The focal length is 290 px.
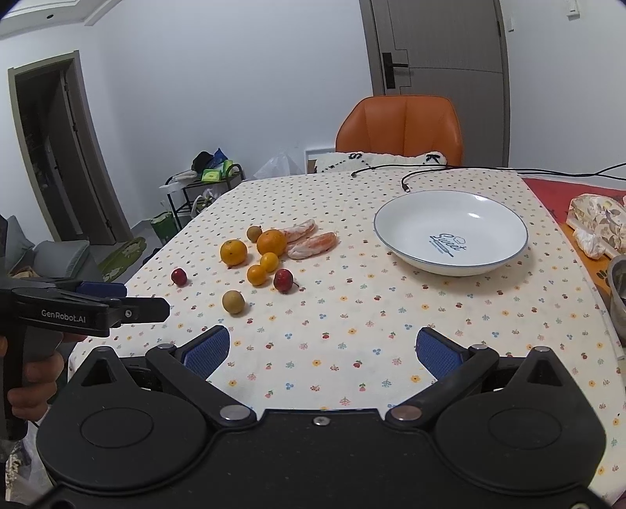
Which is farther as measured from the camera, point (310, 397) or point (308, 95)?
point (308, 95)

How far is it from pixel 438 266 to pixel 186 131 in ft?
7.41

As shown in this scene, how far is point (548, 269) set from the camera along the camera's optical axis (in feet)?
0.94

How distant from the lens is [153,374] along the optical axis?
0.241 feet

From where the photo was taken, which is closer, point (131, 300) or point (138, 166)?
point (131, 300)

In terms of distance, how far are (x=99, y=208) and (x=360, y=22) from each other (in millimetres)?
2751

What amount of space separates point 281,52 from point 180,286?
5.765 feet

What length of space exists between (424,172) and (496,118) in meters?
1.37

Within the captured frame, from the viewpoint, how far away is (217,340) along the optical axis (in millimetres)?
113

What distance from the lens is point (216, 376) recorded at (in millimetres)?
248

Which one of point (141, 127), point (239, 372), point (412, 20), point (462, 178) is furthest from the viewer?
point (141, 127)

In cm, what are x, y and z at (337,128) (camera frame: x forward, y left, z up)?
(174.3, -9.6, 83.5)

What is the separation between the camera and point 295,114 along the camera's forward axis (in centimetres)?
174.1

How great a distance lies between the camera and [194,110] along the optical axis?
1.82 m

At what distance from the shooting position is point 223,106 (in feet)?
5.85

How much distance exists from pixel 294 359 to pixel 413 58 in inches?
70.14

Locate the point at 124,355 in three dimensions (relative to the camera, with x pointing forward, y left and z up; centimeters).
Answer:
(27.7, 23.6, -11.5)

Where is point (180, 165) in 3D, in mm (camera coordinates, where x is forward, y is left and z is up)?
(2120, 1163, 764)

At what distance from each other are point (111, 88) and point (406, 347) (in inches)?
116.56

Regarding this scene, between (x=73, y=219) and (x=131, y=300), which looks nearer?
(x=131, y=300)

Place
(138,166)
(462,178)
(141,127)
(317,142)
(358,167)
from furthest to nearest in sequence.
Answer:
(138,166), (141,127), (317,142), (358,167), (462,178)

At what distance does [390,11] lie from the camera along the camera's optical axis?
121.8cm

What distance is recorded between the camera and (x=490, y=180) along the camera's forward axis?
21.00 inches
